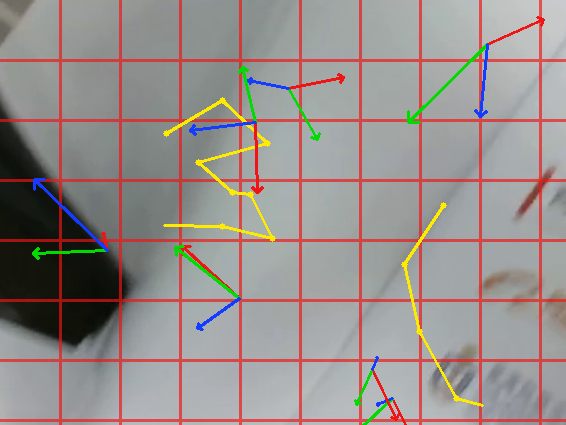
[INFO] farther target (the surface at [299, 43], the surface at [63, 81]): the surface at [63, 81]
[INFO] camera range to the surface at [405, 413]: 173 mm
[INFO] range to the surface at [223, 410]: 190 mm
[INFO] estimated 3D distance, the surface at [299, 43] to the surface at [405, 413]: 103 mm
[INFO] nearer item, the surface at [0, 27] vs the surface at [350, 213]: the surface at [350, 213]
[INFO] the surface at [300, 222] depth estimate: 206 mm
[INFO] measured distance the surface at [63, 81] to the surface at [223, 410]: 153 mm
